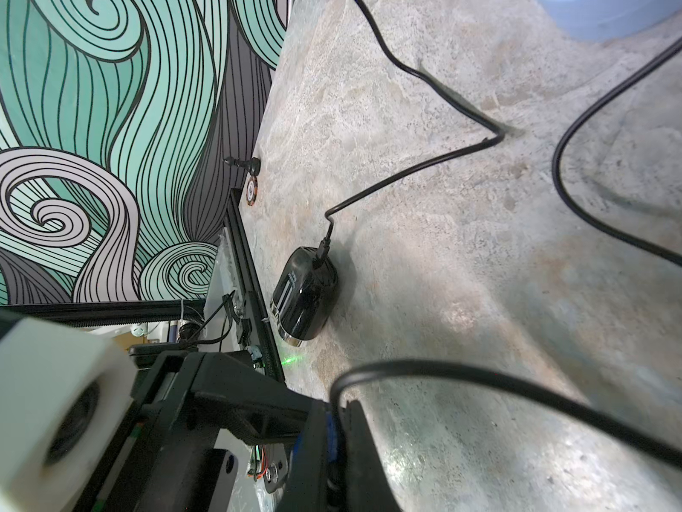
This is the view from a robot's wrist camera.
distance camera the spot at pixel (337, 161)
23 cm
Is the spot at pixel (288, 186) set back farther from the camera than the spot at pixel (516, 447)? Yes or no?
yes
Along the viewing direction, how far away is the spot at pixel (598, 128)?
10 cm
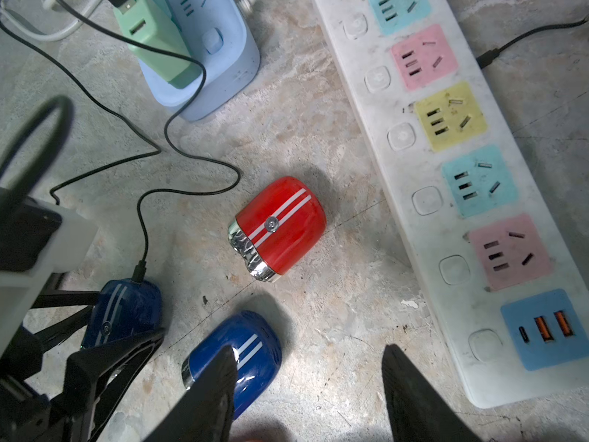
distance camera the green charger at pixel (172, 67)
18 cm
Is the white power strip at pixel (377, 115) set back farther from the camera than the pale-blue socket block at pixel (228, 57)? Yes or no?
no
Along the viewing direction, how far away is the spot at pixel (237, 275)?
22 cm
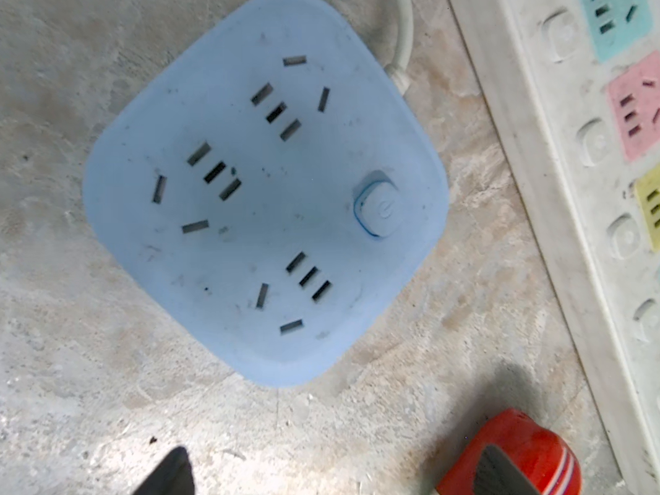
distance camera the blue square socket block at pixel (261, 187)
12 cm
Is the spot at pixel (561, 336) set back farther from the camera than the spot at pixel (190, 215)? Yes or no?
yes
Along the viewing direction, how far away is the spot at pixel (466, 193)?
18 cm
